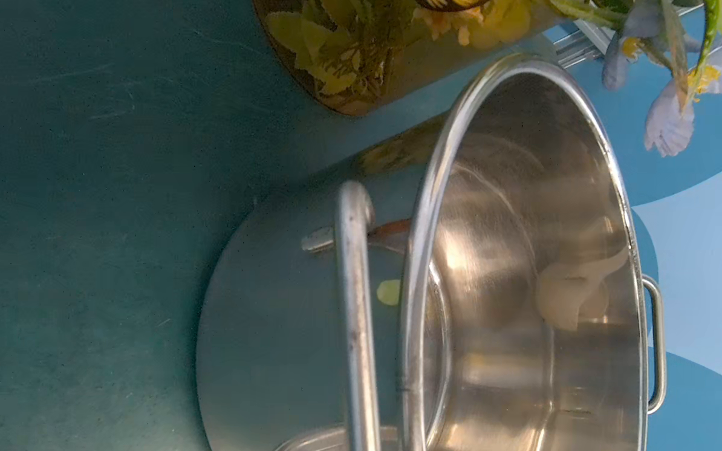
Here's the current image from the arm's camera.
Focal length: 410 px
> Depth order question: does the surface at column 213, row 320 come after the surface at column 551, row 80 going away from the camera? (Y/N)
Y
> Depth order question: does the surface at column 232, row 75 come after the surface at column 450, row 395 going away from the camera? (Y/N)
N
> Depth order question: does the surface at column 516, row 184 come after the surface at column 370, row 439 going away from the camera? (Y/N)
Y
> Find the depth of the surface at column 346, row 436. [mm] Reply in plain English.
The depth is 84mm.
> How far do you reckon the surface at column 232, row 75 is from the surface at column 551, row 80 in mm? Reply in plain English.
Straight line: 191mm.
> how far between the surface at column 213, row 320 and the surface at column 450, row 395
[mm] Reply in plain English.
roughly 218mm
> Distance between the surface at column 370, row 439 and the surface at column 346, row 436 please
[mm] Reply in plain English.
About 6mm apart.
